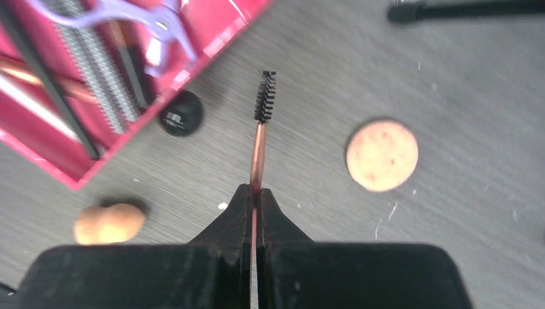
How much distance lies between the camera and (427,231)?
28.2 centimetres

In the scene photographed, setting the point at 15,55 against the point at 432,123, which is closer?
the point at 15,55

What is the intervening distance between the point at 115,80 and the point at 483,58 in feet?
0.90

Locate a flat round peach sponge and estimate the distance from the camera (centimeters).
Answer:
(382, 155), 25.3 centimeters

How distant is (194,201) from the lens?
0.894 feet

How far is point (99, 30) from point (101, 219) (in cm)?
15.1

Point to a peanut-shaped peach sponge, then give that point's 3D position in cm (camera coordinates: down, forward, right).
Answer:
(108, 222), at (5.7, 24.2, -13.6)

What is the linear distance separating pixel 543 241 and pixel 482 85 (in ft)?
0.54

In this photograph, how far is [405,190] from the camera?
0.27 m

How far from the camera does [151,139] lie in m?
0.26

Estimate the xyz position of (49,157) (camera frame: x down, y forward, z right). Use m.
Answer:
(0.002, 0.186, -0.144)

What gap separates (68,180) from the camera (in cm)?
19.0

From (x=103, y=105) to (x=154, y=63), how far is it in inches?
1.72

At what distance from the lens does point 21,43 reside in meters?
0.17

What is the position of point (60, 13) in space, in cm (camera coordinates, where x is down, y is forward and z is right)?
(-7.8, 16.1, -11.8)

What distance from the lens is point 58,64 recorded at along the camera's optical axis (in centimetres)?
18.1

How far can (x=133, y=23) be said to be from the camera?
17.7 centimetres

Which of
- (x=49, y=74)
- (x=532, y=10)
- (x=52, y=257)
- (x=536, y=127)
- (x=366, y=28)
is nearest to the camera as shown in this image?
(x=52, y=257)

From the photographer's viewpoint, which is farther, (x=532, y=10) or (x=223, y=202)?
(x=223, y=202)
